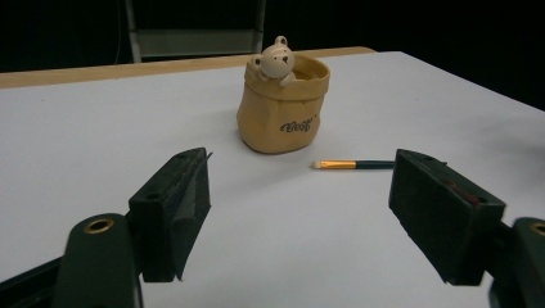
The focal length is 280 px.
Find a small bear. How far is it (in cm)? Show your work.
Position in the image: (275, 60)
Edges: (268, 48), (286, 84)
Span in the image = sqrt((286 - 268)^2 + (84 - 48)^2) = 40 px
True span: about 3.1 cm
Depth = focal length * true span / span in the image = 280 * 3.1 / 40 = 21.7 cm
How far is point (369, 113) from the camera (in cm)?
37.2
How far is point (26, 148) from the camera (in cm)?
23.5
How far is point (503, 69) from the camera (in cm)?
73.5
